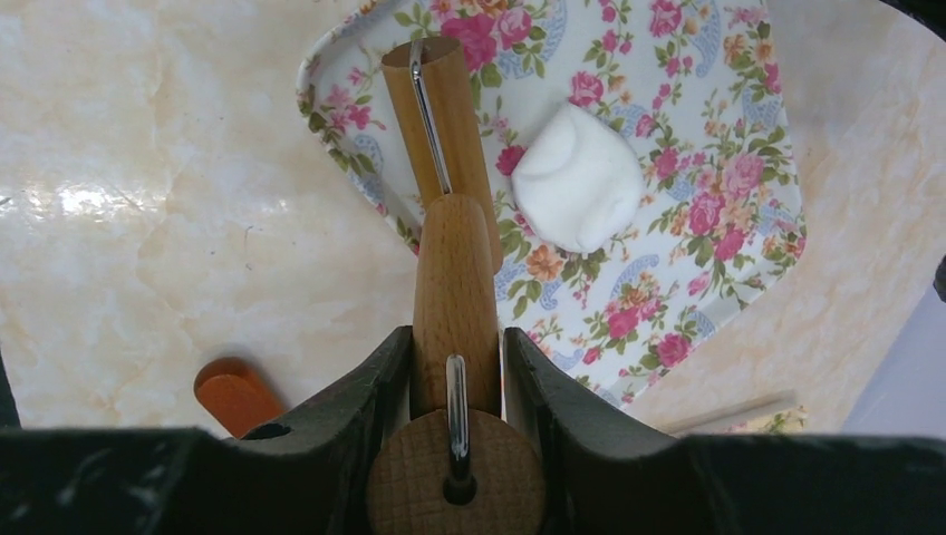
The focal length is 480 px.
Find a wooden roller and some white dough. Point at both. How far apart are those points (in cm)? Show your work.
Wooden roller: pixel (444, 64), depth ~ 15.9 cm
White dough: pixel (576, 175), depth ~ 23.5 cm
Offset across the image ~ 6.4 cm
Depth offset = 23.5 - 15.9 = 7.6 cm
Total distance = sqrt(offset across the image**2 + depth offset**2) = sqrt(6.4**2 + 7.6**2) = 9.9 cm
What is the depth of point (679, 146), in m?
0.273
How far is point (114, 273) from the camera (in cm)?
19.7
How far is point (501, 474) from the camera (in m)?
0.087
